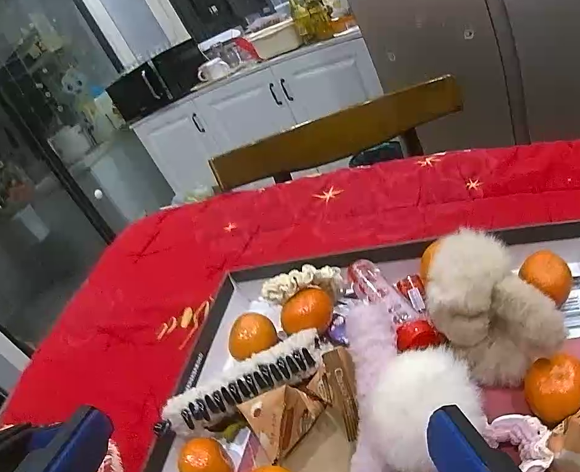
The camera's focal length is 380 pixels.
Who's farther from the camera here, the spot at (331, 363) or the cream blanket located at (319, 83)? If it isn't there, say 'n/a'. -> n/a
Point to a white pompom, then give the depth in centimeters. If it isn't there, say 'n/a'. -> (423, 398), 13.9 cm
